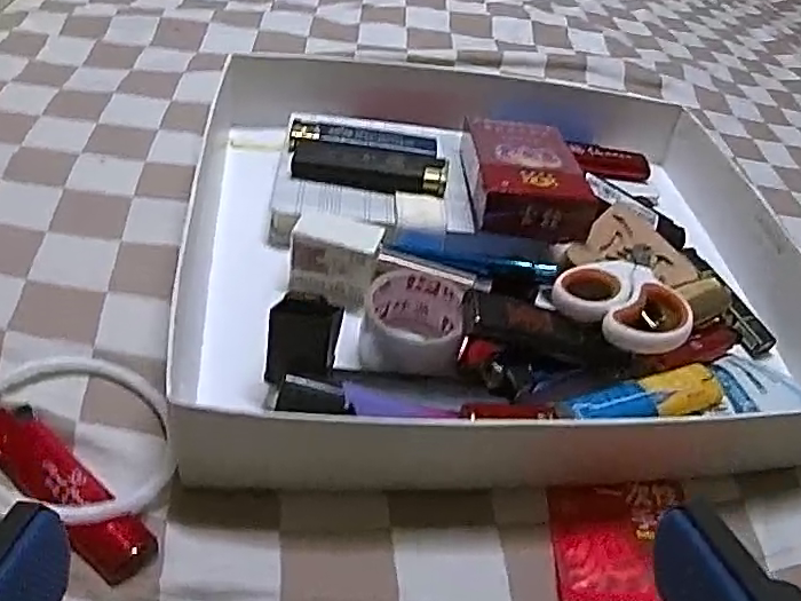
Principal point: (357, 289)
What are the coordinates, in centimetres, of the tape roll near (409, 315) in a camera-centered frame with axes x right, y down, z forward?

(2.2, 0.3, 28.3)

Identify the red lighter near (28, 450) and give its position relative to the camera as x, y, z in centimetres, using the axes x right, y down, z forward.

(-11.6, 5.0, 22.7)

